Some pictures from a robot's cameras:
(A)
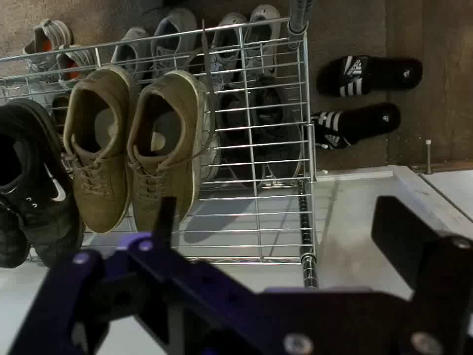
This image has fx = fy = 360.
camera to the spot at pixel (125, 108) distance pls 544 mm
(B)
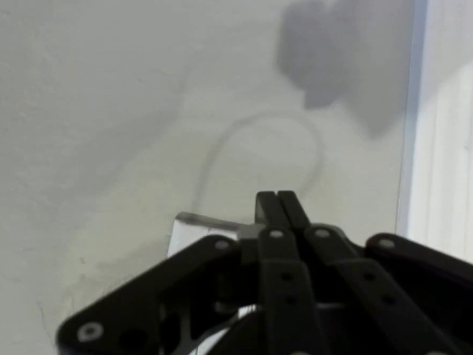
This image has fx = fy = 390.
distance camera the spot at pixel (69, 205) 242 mm
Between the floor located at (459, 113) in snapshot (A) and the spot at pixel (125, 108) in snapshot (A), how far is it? 990 mm
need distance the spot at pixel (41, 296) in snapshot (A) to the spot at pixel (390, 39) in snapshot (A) 1170 mm
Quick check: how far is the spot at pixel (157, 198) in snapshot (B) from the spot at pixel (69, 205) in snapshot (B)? 56 mm
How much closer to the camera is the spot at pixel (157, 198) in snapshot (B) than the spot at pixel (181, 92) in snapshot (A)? 280 mm
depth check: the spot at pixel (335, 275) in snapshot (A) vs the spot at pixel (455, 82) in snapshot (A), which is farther The spot at pixel (455, 82) in snapshot (A)
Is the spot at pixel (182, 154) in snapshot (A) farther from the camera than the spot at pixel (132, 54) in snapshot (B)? Yes
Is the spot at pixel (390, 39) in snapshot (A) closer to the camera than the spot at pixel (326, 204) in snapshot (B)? No
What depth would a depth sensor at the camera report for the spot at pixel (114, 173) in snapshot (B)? 252 mm
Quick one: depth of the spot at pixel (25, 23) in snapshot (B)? 257 mm
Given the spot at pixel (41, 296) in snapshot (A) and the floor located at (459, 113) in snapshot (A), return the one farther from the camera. The floor located at (459, 113) in snapshot (A)
